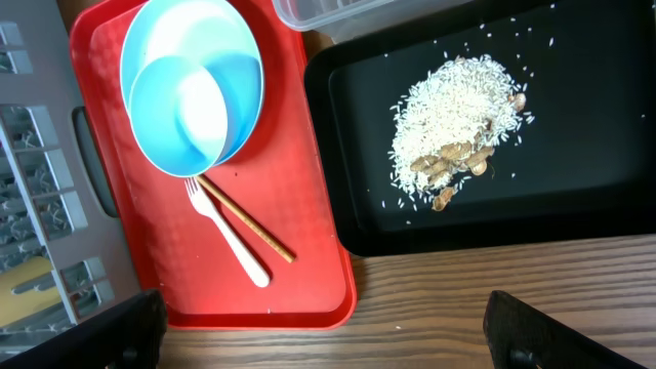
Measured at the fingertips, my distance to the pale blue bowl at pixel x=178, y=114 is 35.0 centimeters.
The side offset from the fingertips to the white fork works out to 14.8 centimeters to the left.
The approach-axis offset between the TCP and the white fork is 27.6 centimeters.
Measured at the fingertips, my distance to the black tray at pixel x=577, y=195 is 27.3 centimeters.
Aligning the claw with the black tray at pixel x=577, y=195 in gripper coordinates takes 20.6 centimeters to the right and 4.9 centimeters down.
